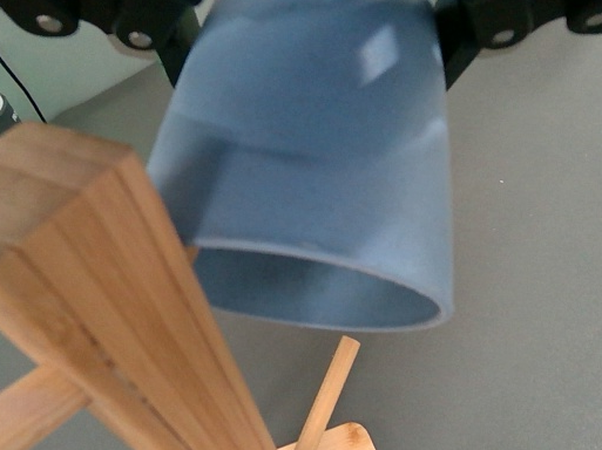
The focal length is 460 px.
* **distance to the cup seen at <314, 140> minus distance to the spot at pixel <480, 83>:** -61.2 centimeters.
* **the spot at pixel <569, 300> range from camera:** 41.9 centimeters.
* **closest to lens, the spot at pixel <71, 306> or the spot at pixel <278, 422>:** The spot at pixel <71, 306>.
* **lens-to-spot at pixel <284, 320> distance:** 14.4 centimeters.
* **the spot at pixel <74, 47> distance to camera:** 76.8 centimeters.
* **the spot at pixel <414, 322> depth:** 12.2 centimeters.
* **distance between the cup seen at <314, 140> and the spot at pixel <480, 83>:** 69.6 centimeters.
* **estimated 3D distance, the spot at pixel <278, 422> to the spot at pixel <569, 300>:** 28.6 centimeters.
